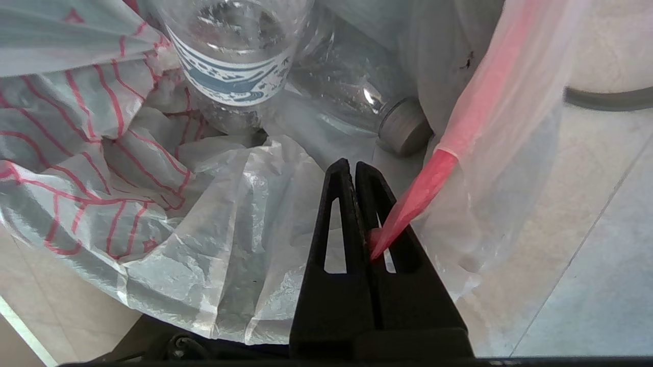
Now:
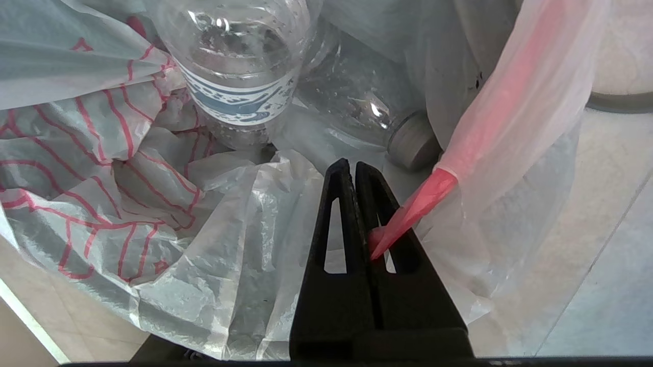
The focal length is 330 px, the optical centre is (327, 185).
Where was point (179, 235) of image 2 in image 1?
[169, 215]
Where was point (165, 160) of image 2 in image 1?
[156, 140]
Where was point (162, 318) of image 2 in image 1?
[150, 296]
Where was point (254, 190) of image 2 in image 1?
[245, 172]
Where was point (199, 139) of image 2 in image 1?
[190, 123]
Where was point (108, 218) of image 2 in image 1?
[97, 193]
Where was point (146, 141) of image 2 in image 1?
[137, 120]
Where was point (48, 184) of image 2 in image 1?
[35, 158]
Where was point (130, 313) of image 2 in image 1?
[118, 290]
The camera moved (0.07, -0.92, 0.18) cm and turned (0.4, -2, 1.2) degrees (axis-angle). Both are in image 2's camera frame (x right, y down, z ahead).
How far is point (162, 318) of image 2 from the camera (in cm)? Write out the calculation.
Match in image 1: (150, 296)
Lens distortion: small
Without the rotation = (150, 296) rotated by (-0.4, 2, -1.2) degrees = (166, 300)
Shift in y = 300 - 318 = -18 px
Pixels from centre = 300 - 185 = 115 px
Depth = (focal length × move down - pixels from centre × move ahead) / shift = (330 × (-0.92) - 115 × 0.18) / (-18) = (-303.6 - 20.7) / (-18) = -324.3 / (-18) = 18.0 cm
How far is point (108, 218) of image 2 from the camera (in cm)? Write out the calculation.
Match in image 1: (97, 193)
Lens distortion: small
Without the rotation = (97, 193) rotated by (-0.4, 2, -1.2) degrees = (114, 200)
Shift in y = 200 - 218 = -18 px
Pixels from centre = 200 - 185 = 15 px
Depth = (focal length × move down - pixels from centre × move ahead) / shift = (330 × (-0.92) - 15 × 0.18) / (-18) = (-303.6 - 2.7) / (-18) = -306.3 / (-18) = 17.0 cm
